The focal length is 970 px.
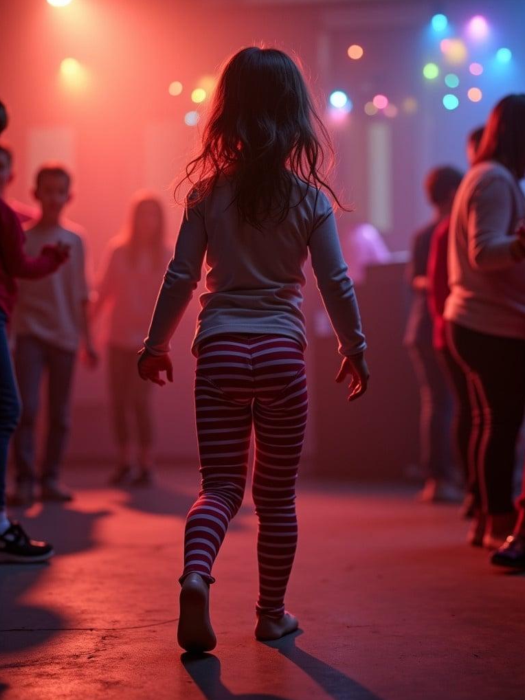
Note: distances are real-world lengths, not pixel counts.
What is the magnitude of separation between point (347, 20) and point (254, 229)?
6.82 m

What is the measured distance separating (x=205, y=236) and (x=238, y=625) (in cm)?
90

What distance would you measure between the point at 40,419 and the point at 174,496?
2418 millimetres

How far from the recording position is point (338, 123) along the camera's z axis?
8.41 metres

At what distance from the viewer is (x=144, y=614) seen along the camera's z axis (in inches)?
92.3

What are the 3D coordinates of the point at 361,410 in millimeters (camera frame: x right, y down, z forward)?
(615, 377, 6058)

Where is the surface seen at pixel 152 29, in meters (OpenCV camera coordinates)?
(-0.86, -2.51, 7.63)

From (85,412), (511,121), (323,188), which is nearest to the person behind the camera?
(323,188)

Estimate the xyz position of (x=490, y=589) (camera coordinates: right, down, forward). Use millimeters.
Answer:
(622, 651, 2644)

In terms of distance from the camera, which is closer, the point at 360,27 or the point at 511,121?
the point at 511,121

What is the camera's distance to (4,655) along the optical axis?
6.46 ft

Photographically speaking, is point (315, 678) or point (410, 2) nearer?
point (315, 678)

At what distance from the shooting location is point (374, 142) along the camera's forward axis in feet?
32.5

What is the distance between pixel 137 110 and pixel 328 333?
2636 mm

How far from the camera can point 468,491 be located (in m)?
4.11

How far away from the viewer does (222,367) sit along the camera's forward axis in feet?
6.70

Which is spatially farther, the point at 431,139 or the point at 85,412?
the point at 431,139

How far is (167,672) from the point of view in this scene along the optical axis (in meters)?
1.84

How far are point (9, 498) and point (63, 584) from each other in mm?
1970

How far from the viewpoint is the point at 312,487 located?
5480 millimetres

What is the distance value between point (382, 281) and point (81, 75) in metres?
3.24

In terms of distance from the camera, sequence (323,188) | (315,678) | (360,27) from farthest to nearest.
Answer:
1. (360,27)
2. (323,188)
3. (315,678)

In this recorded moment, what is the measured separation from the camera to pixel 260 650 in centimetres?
202
